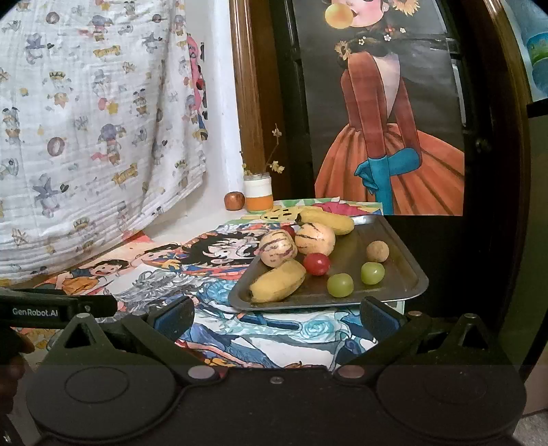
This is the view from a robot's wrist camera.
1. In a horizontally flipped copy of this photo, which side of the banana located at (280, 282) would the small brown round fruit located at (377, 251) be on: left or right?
left
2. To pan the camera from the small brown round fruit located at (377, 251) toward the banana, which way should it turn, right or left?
left
